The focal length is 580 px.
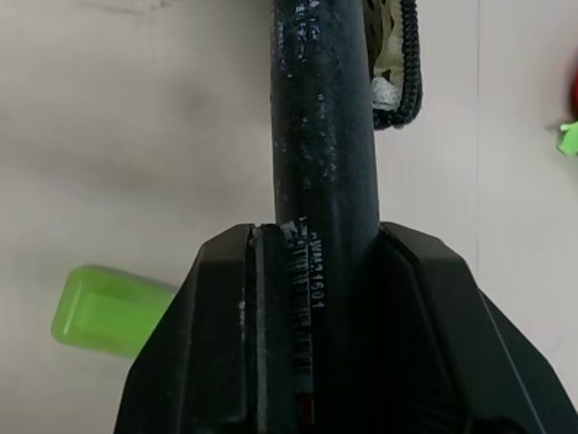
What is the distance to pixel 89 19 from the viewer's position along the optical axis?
0.19 m

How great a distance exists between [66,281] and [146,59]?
8.4 cm

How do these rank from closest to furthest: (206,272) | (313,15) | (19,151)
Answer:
1. (206,272)
2. (313,15)
3. (19,151)

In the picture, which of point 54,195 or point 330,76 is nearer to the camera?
point 330,76

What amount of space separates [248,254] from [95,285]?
0.13 metres

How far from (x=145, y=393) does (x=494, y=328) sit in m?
0.04

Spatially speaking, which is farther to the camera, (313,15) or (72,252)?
(72,252)

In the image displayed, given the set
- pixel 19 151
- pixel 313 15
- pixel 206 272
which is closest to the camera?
pixel 206 272

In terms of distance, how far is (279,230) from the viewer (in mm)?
91

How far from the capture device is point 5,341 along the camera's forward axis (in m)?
0.18

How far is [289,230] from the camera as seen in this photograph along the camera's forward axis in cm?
9.0

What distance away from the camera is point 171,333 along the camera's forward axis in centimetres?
6.9

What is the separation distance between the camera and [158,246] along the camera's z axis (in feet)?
0.69

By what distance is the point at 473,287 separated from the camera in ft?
0.25

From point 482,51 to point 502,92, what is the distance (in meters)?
0.03

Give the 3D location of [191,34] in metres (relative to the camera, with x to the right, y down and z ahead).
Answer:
(-0.037, -0.070, 0.216)

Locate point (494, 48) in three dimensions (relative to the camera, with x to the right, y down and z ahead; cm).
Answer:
(11.8, -9.7, 33.1)

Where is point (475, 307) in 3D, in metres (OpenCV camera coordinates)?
(0.022, 0.011, 0.071)

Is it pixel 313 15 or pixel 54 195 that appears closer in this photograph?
pixel 313 15

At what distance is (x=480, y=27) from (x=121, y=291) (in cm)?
24.7

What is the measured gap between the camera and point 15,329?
183 millimetres

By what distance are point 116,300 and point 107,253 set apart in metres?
0.02

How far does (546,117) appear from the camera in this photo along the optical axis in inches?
14.22
